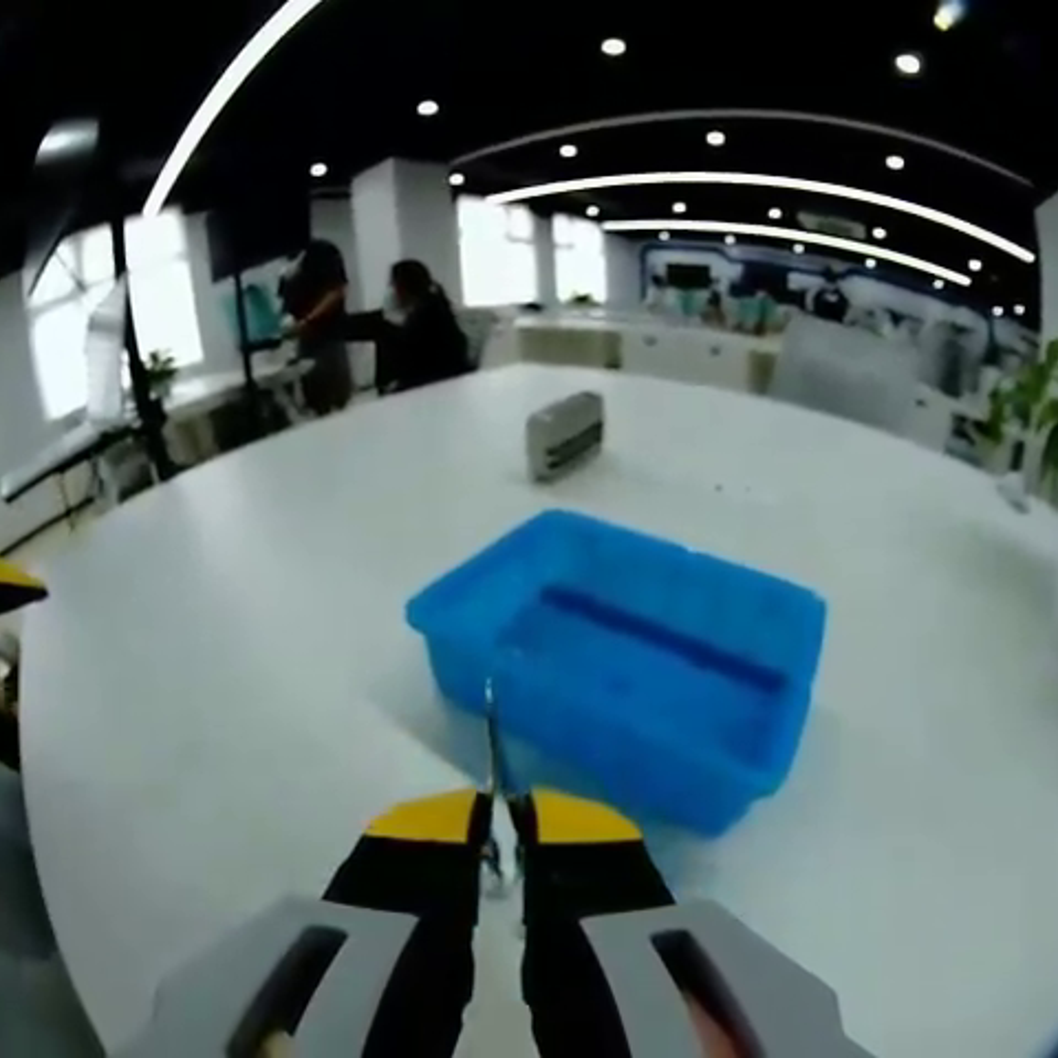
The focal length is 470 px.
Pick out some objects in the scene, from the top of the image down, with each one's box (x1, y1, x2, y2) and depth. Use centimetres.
1. green potted plant: [145, 350, 179, 401], 211.1 cm
2. gray box: [525, 392, 604, 483], 43.2 cm
3. blue plastic bin: [406, 511, 827, 833], 22.4 cm

